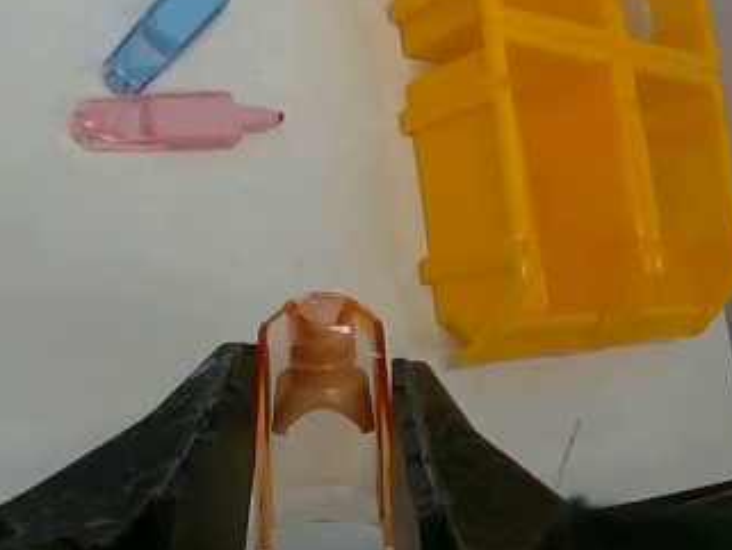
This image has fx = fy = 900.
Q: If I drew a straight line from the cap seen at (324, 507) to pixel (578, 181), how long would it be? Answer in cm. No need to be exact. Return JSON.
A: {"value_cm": 45}
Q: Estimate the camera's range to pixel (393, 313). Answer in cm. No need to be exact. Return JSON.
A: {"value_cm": 50}
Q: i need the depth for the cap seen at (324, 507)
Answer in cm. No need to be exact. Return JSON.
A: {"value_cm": 15}
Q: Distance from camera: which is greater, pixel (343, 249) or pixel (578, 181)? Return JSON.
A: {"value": "pixel (578, 181)"}
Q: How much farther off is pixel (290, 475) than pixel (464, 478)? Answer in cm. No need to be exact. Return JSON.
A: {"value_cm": 6}
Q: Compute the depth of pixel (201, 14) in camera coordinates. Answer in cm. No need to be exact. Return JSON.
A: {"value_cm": 44}
